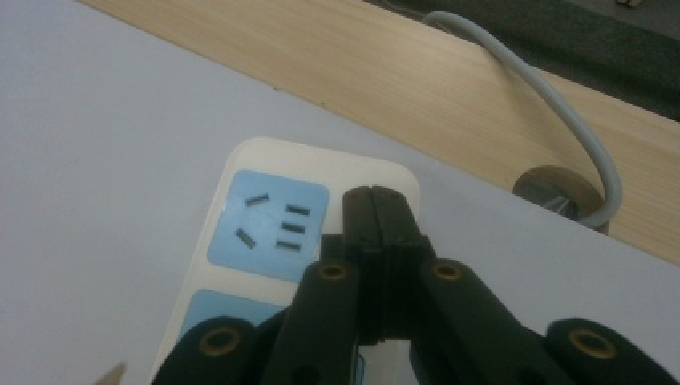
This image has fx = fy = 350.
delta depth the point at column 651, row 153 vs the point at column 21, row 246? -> 51 millimetres
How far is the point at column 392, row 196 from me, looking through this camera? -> 98 millimetres
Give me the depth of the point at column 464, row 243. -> 148 millimetres
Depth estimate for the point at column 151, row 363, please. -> 128 millimetres
